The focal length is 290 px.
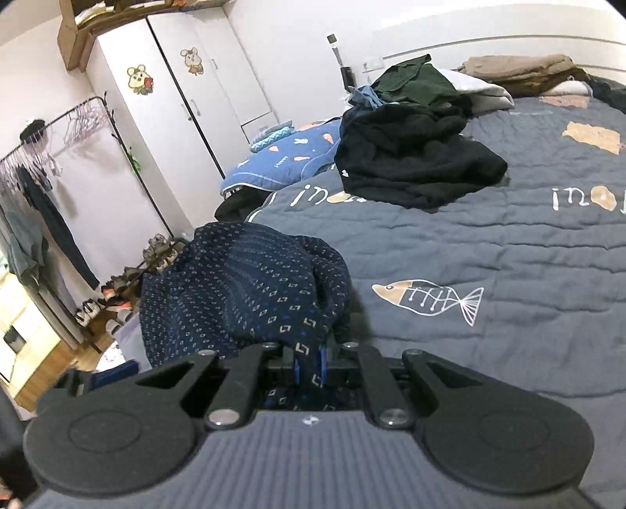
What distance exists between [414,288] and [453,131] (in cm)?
49.1

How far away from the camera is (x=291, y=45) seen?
1.733 meters

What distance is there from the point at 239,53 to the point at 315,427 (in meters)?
2.626

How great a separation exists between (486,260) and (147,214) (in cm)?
225.7

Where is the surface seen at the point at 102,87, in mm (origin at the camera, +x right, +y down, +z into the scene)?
(-1436, -1208, 1342)

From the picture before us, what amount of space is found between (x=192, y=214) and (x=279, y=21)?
1611 millimetres

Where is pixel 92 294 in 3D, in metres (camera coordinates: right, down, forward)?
(-1.594, 0.238, 1.679)

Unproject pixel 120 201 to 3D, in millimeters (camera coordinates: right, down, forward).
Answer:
(-1430, -461, 1819)

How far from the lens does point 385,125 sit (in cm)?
63.6

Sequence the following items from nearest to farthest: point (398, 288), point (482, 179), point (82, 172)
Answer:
1. point (398, 288)
2. point (482, 179)
3. point (82, 172)

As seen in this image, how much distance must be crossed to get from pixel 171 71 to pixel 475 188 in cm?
202.1

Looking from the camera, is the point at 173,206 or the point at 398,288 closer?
the point at 398,288

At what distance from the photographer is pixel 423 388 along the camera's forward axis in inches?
2.70

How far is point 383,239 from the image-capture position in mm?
441

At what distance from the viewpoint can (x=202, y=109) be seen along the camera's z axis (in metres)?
1.764

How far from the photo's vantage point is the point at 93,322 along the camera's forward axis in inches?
63.50

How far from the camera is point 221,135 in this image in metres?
1.922

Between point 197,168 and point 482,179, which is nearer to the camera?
point 482,179

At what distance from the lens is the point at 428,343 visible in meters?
0.265

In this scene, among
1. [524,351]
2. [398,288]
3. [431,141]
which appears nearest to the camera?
[524,351]

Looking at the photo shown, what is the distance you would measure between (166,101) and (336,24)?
1252 millimetres

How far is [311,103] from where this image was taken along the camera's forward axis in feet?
6.662

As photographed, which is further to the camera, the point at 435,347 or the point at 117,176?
the point at 117,176
